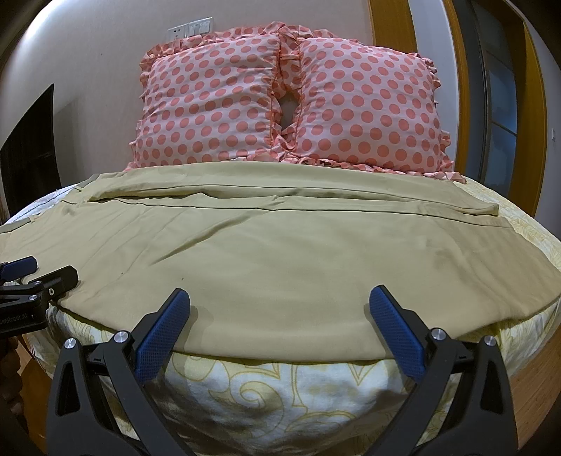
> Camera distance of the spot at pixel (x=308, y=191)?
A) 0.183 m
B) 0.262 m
B) 0.262 m
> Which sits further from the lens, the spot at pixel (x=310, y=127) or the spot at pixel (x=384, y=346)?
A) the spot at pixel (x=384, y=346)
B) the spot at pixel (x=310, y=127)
B) the spot at pixel (x=310, y=127)
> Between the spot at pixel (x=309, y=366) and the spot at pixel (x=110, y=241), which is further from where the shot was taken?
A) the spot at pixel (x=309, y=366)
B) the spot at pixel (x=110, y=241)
B) the spot at pixel (x=110, y=241)
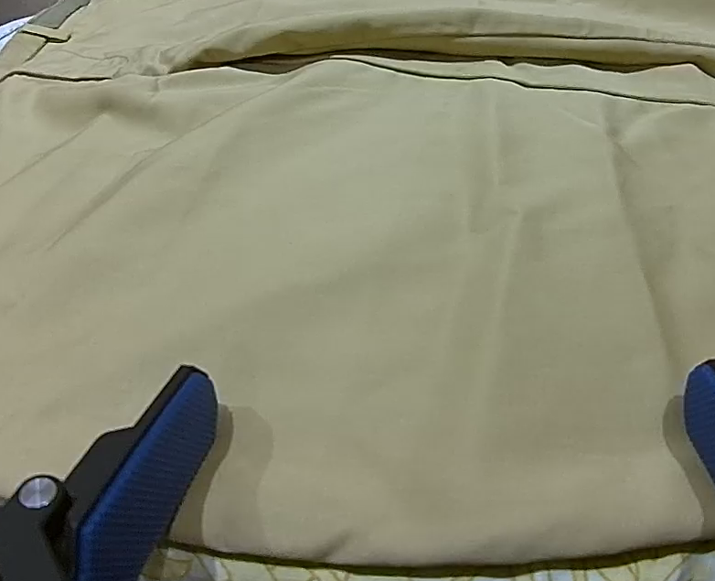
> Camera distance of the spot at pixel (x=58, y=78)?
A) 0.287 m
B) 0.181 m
A) 0.287 m
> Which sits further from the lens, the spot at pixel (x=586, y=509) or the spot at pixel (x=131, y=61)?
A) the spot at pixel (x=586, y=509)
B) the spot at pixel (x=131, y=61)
B) the spot at pixel (x=131, y=61)
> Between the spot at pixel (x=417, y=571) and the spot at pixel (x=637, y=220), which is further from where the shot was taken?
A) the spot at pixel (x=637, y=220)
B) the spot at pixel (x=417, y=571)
A) the spot at pixel (x=637, y=220)
